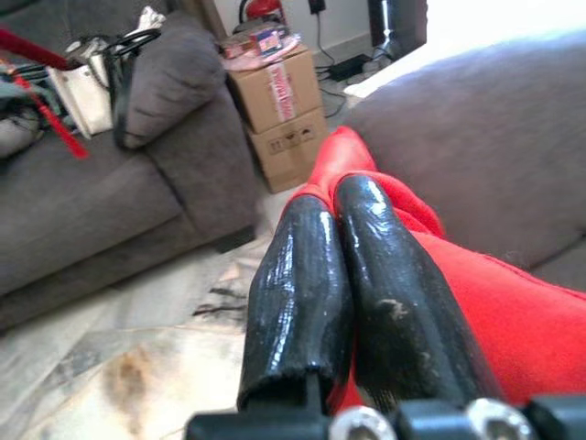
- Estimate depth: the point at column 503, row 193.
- Approximately 371 millimetres.
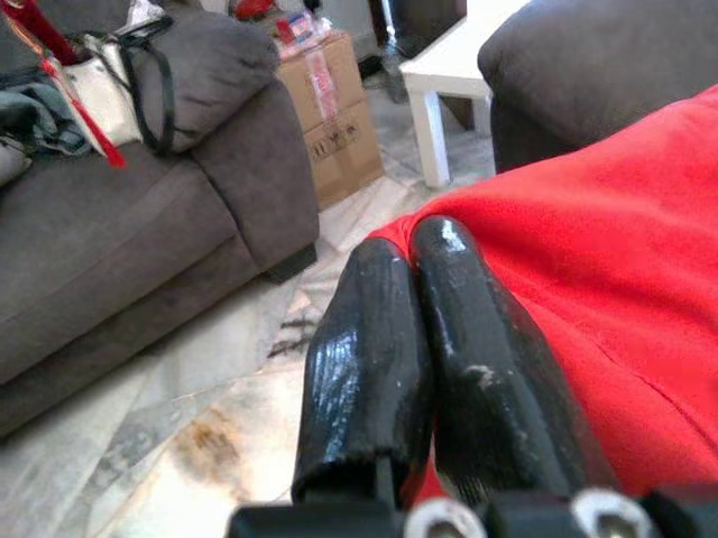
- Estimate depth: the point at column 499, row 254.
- Approximately 100 millimetres.
